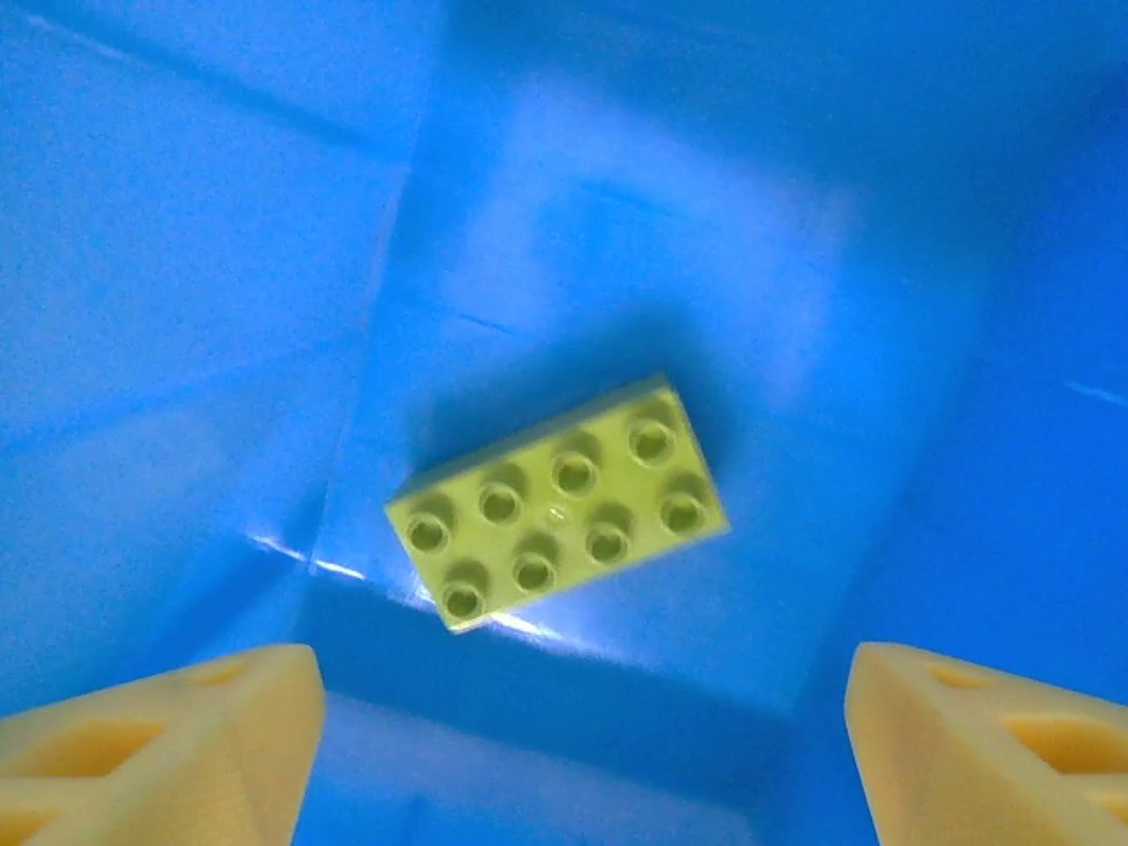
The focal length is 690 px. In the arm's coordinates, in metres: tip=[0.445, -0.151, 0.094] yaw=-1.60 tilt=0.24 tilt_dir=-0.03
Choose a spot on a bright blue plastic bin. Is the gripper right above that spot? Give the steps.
Bright blue plastic bin: at (445, 185)
Going straight down, the gripper lands at: (582, 542)
Error right in the image ≈ -0.028 m
Error up in the image ≈ 0.073 m
Image right, in the arm's axes = (cos(yaw), sin(yaw)) = (cos(-1.60), sin(-1.60)) = (-0.029, -1.000)
Image up, in the arm's axes = (-sin(yaw), cos(yaw)) = (1.000, -0.029)
Move = error right × image right + error up × image up = -0.028 × (-0.029, -1.000) + 0.073 × (1.000, -0.029) = (0.074, 0.026) m
Goal = tip + move = (0.445, -0.151) + (0.074, 0.026) = (0.519, -0.125) m
Length of the move = √(0.074² + 0.026²) = 0.078 m
Lined up (within 0.02 m)? 0.078 ≥ 0.02, so no
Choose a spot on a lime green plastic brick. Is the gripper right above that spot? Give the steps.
Lime green plastic brick: at (601, 489)
Going straight down, the gripper lands at: (582, 542)
Error right in the image ≈ 0.005 m
Error up in the image ≈ 0.011 m
Image right, in the arm's axes = (cos(yaw), sin(yaw)) = (cos(-1.60), sin(-1.60)) = (-0.029, -1.000)
Image up, in the arm's axes = (-sin(yaw), cos(yaw)) = (1.000, -0.029)
Move = error right × image right + error up × image up = 0.005 × (-0.029, -1.000) + 0.011 × (1.000, -0.029) = (0.011, -0.005) m
Goal = tip + move = (0.445, -0.151) + (0.011, -0.005) = (0.456, -0.156) m
Length of the move = √(0.011² + (-0.005)²) = 0.012 m
Lined up (within 0.02 m)? 0.012 < 0.02, so yes
